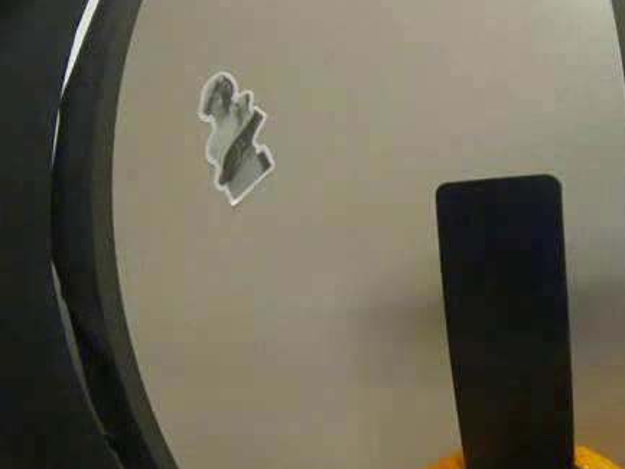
Question: The point at <145, 280> — depth? Tell me briefly.
Answer: The z-distance from the camera to the point at <145, 280> is 234 millimetres.

Question: The tall black handle at pixel <503, 296> — depth? Tell me briefly.
Answer: The z-distance from the camera to the tall black handle at pixel <503, 296> is 106 millimetres.

Question: The point at <351, 185> — depth? Tell me briefly.
Answer: The z-distance from the camera to the point at <351, 185> is 198 millimetres.

Question: The point at <464, 224> — depth? Tell me briefly.
Answer: The z-distance from the camera to the point at <464, 224> is 111 millimetres.

Question: The point at <580, 289> — depth? Tell me briefly.
Answer: The z-distance from the camera to the point at <580, 289> is 166 millimetres.

Question: The point at <299, 199> — depth? Tell me briefly.
Answer: The z-distance from the camera to the point at <299, 199> is 205 millimetres.

